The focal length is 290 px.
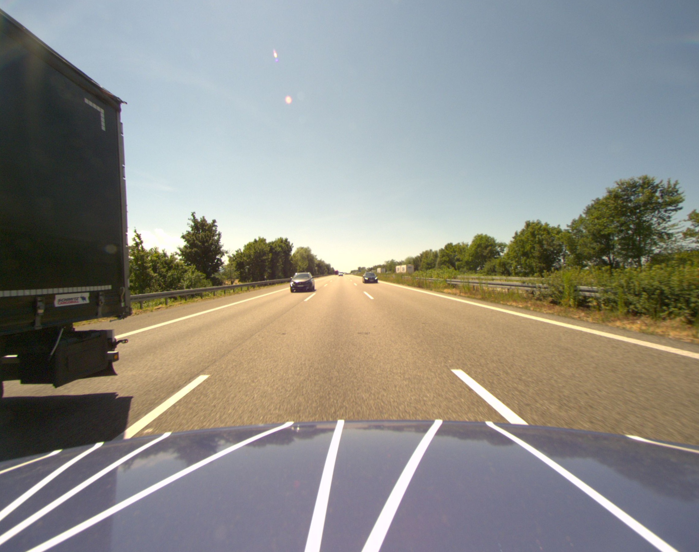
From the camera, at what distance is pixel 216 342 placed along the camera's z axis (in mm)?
7113

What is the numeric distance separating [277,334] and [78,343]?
4.58 metres

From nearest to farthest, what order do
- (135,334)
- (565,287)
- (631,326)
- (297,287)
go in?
(631,326)
(135,334)
(565,287)
(297,287)

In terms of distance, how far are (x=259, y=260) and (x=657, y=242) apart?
156 ft

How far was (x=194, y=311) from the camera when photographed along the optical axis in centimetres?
1368

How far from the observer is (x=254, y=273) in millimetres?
44302

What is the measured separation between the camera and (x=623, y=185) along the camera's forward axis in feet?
101

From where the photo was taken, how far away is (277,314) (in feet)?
37.8

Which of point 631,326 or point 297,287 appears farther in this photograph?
point 297,287

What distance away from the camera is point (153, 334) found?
27.7 feet

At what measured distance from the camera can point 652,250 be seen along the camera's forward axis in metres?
29.8

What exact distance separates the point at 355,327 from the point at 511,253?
53.5 metres

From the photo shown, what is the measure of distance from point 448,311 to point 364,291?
11992mm

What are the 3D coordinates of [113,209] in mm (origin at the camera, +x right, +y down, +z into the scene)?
(-3121, -871, 3692)

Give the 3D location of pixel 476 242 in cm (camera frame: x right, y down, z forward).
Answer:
(2859, -766, 6672)

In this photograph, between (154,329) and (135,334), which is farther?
(154,329)

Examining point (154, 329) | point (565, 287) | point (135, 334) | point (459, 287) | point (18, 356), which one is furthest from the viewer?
point (459, 287)

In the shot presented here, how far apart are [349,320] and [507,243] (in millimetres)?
65845

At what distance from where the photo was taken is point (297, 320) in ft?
33.0

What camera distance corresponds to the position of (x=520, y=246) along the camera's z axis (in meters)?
49.7

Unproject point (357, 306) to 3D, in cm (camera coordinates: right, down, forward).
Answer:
(34, 146, 1363)

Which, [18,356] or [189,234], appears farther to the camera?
[189,234]

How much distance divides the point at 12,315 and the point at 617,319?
11.7m
